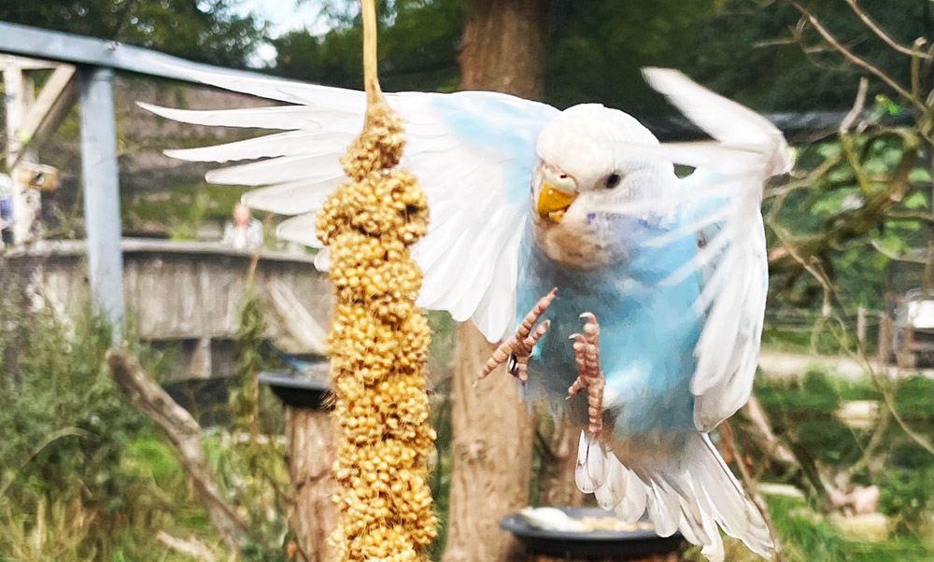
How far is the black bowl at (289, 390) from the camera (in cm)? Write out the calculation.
Opposite edges: (258, 381), (330, 393)
Real size ≈ 2.5 cm
Apparent size = √((330 − 258)² + (393 − 381)²) = 73 px
Focal length ≈ 2620 px
Distance from the camera = focal length × real size / apparent size = 2620 × 2.5 / 73 = 89.7 cm
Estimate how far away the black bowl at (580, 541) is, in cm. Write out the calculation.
Opposite edges: (510, 534), (681, 535)
Real size ≈ 5.4 cm
Apparent size = √((681 − 510)² + (535 − 534)²) = 171 px
Distance from the camera = focal length × real size / apparent size = 2620 × 5.4 / 171 = 82.7 cm
